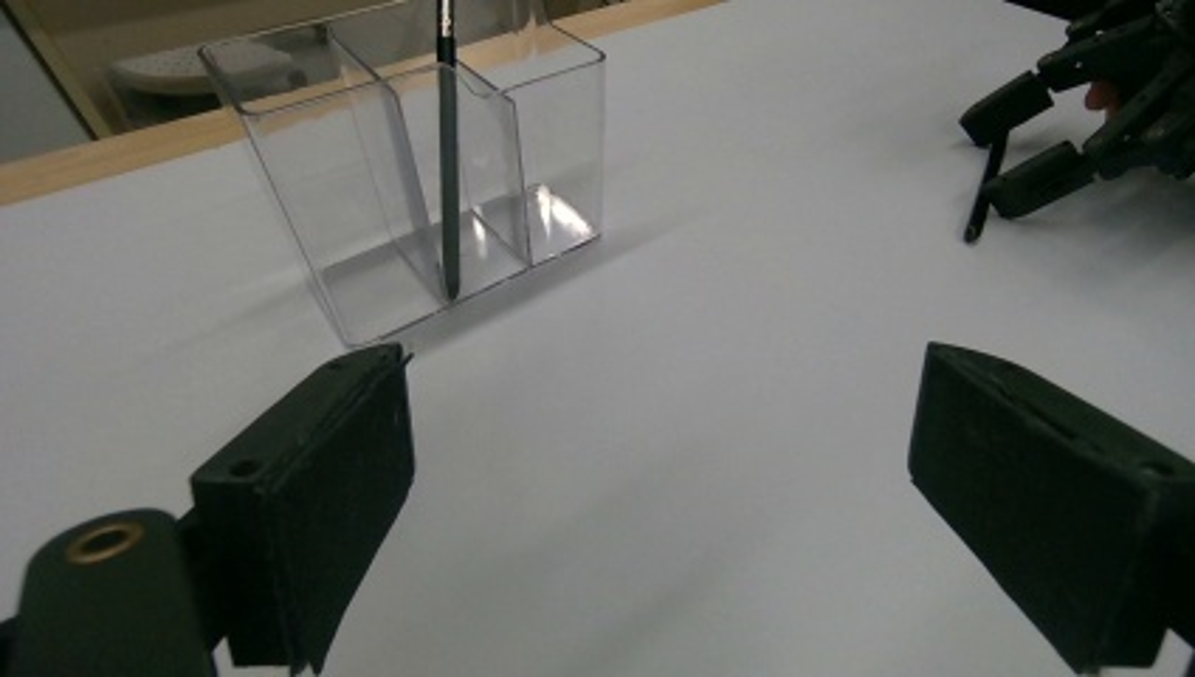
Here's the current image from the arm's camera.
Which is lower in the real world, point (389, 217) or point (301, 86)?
point (389, 217)

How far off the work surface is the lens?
18.1 cm

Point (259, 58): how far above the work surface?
9.5 cm

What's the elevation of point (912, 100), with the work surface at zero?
0.0 cm

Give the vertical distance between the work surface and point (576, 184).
3.6 cm

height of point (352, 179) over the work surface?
7.2 cm

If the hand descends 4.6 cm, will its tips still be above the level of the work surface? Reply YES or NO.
YES

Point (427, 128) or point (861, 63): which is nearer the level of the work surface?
point (861, 63)

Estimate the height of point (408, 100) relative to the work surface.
9.1 cm

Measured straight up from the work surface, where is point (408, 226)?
4.7 cm

